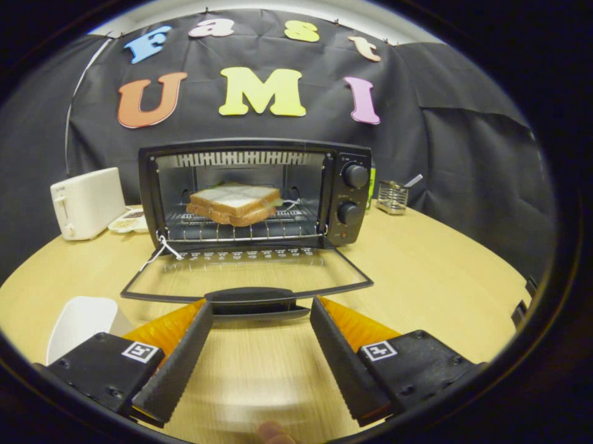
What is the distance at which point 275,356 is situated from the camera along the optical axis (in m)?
0.129

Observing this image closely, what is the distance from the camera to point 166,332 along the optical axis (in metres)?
0.077

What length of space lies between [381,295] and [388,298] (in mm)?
12

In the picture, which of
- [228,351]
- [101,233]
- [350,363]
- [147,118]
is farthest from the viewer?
[147,118]

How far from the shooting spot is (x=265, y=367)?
114mm

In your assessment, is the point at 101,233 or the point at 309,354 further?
the point at 101,233

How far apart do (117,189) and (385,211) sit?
2.635 feet

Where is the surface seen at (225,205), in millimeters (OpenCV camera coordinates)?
(-90, -24, 242)

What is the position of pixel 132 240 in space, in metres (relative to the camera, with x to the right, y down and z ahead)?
(-0.321, 0.043, 0.293)

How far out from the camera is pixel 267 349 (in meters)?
0.135

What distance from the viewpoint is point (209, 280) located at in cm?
22.0

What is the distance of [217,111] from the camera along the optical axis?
59.4cm

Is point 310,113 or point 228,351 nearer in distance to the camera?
point 228,351

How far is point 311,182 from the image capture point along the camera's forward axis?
33.5cm

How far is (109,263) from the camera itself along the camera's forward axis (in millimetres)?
205

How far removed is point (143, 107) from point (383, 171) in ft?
3.632

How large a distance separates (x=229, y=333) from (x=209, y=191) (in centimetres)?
23.8
